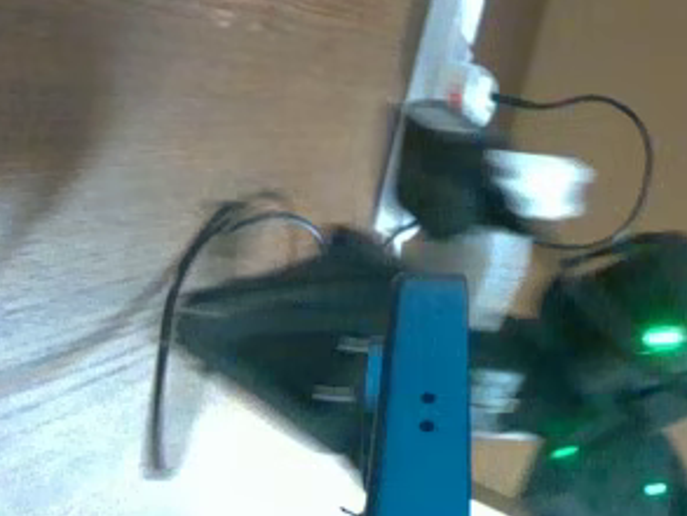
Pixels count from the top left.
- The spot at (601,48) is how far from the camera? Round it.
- 0.91 meters
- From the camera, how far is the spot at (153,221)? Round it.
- 0.37 meters
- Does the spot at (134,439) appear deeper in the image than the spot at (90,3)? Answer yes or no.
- yes
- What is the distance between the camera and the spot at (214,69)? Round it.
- 0.37 meters
